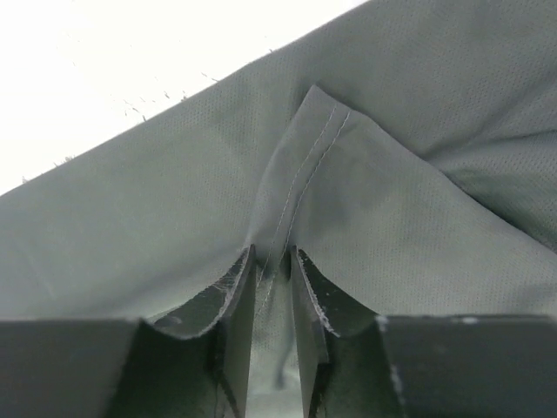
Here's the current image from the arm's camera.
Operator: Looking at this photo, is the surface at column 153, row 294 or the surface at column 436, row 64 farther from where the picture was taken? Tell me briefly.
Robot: Looks like the surface at column 153, row 294.
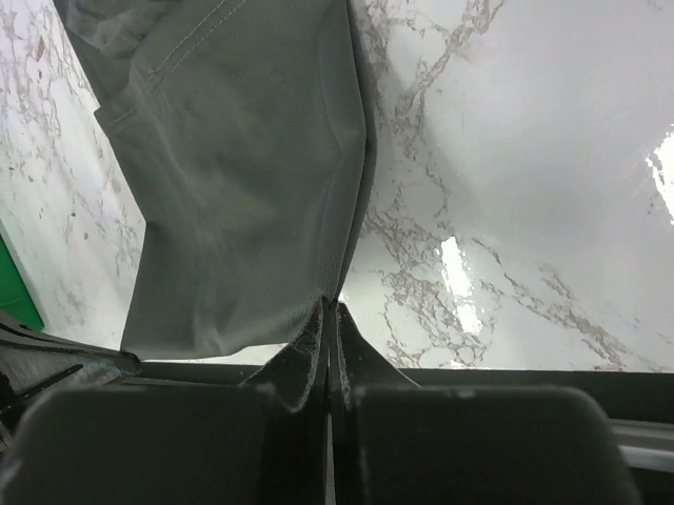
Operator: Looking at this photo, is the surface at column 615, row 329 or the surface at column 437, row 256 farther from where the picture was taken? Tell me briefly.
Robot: Looks like the surface at column 437, row 256.
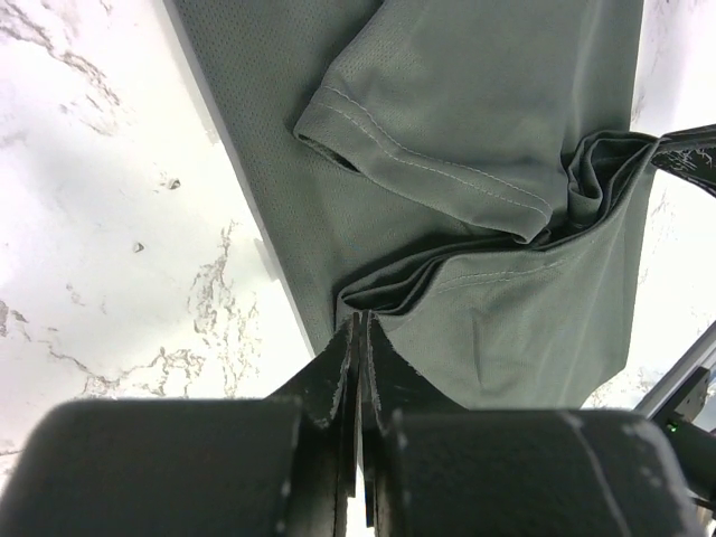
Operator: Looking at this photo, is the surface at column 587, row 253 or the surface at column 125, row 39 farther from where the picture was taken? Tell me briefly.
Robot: Looks like the surface at column 587, row 253.
